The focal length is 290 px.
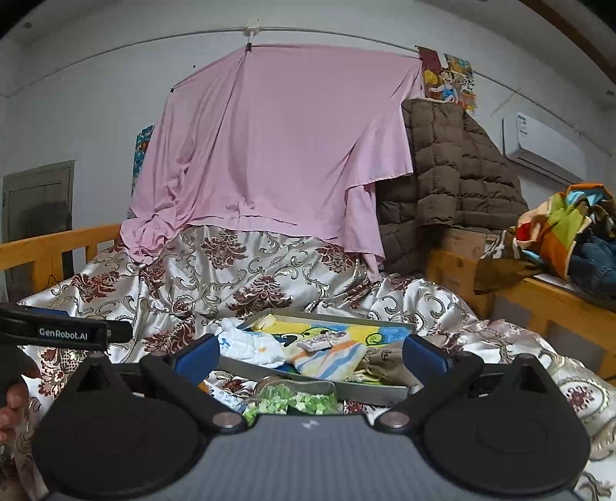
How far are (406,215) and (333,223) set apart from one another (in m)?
0.341

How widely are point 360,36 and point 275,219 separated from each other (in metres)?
1.159

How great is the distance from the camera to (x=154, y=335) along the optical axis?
0.531m

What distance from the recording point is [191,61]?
1.111m

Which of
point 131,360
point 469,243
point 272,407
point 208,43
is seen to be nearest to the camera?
point 272,407

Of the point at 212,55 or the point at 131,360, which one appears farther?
the point at 212,55

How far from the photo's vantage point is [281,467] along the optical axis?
0.042m

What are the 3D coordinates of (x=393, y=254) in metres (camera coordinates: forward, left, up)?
(0.911, -0.265, 0.044)

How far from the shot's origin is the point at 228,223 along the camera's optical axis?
965 millimetres

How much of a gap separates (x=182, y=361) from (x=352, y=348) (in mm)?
392

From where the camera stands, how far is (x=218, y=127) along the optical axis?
114.4 centimetres

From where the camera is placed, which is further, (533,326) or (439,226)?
(439,226)

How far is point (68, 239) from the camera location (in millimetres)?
591

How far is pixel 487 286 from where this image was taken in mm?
541

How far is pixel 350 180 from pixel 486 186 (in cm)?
48.4

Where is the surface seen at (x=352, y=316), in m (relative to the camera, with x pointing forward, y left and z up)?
(0.710, -0.101, -0.123)

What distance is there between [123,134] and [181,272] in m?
1.063

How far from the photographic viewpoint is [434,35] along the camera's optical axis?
117.3 centimetres

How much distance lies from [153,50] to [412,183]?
1570mm

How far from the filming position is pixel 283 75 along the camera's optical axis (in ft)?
3.750

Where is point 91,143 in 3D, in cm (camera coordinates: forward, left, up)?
(114.1, 126.0, 70.5)

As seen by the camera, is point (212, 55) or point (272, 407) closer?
point (272, 407)

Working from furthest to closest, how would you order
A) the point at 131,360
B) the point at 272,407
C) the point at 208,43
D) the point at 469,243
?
the point at 208,43 → the point at 469,243 → the point at 131,360 → the point at 272,407
